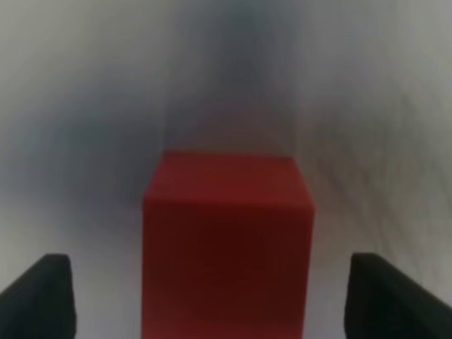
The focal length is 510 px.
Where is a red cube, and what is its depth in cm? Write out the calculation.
Position in the image: (228, 218)
Edges: (143, 247), (309, 251)
Size in the image = √((309 − 143)² + (251 − 247)²) = 166 px
Physical size ≈ 3.9 cm
Depth = focal length × physical size / size in the image = 510 × 3.9 / 166 = 12.0 cm
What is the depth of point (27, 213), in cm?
17.0
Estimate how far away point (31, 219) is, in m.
0.170
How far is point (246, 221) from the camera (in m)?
0.118
